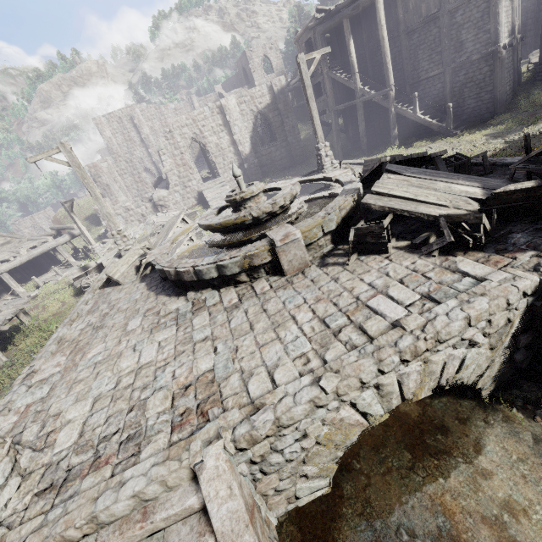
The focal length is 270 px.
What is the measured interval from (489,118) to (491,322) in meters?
20.1

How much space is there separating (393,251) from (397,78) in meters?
20.4

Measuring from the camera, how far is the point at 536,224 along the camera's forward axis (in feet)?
13.7

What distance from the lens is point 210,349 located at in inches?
169

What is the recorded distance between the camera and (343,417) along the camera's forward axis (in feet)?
9.85

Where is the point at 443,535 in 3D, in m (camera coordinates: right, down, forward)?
(1.79, 2.75, 2.82)

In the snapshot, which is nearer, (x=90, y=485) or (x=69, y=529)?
(x=69, y=529)

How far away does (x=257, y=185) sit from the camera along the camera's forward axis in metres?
7.41

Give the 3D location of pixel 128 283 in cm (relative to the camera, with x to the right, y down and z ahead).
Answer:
(-458, 39, 870)

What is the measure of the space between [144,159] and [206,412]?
4635 cm

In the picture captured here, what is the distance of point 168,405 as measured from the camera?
3.55 m

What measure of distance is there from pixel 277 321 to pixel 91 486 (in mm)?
2887

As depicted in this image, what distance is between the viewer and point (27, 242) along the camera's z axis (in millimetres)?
20266

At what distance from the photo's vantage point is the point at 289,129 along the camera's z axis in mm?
26328

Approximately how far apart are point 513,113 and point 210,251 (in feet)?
63.8

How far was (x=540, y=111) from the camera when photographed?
1374 cm

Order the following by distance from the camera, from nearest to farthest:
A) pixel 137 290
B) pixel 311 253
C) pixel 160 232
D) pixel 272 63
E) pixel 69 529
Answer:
pixel 69 529 → pixel 311 253 → pixel 137 290 → pixel 160 232 → pixel 272 63

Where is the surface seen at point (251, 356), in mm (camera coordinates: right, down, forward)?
(-282, 1216, 3834)

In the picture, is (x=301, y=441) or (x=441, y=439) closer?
(x=301, y=441)

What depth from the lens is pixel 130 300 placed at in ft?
24.1

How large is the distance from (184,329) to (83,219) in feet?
116

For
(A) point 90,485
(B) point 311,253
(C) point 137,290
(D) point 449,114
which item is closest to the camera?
(A) point 90,485

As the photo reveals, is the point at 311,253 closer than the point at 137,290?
Yes
